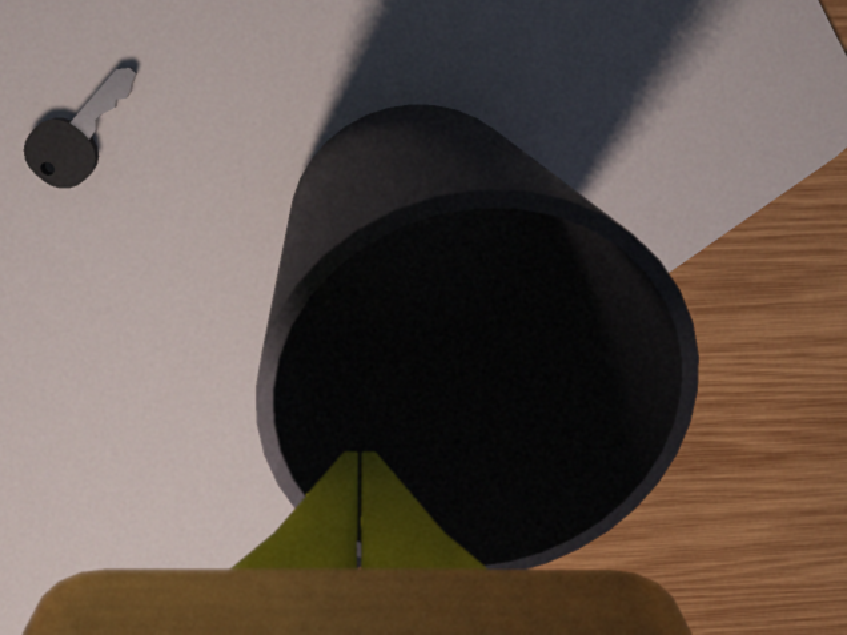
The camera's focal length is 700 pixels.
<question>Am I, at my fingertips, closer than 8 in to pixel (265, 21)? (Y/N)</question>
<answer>Y</answer>
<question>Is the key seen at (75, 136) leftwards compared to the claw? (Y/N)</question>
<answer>Y</answer>
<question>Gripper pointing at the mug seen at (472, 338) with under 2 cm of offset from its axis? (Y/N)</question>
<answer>N</answer>
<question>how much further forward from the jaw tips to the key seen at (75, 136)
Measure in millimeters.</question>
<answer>Approximately 97 mm.</answer>
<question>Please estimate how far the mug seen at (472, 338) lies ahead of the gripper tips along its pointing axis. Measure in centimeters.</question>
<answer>9.3 cm from the fingertips.</answer>
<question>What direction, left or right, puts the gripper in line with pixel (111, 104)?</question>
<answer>Left.</answer>
